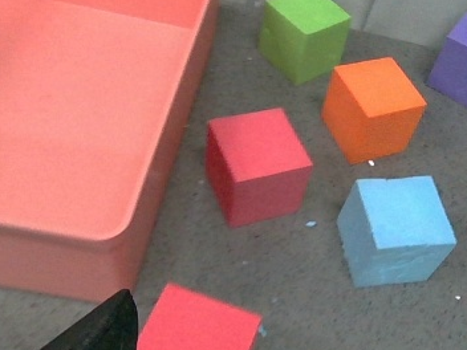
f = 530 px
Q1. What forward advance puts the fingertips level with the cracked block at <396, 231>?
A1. 23.1 centimeters

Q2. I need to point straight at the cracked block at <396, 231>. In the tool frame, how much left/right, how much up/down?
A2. Right by 5.2 centimeters, down by 12.4 centimeters

